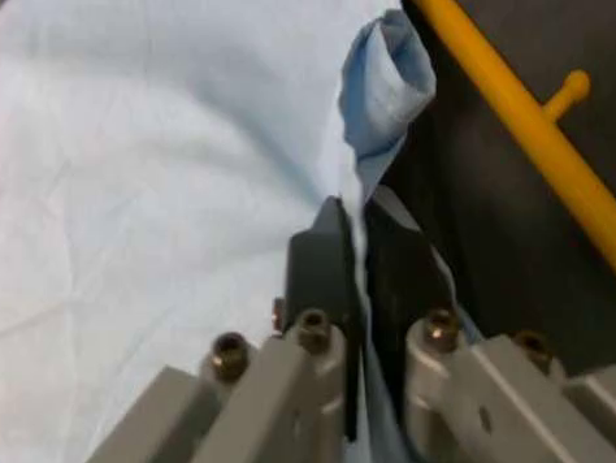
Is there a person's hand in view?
No, no hand can be seen.
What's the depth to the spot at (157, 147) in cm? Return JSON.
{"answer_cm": 20.1}
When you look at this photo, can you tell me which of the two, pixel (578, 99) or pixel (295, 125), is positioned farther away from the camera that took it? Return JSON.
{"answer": "pixel (295, 125)"}
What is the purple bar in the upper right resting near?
The bar is yellow-orange, not purple; it's near a dark surface.
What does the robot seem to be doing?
Gripping the edge of a cloth, perhaps to fold or move it.
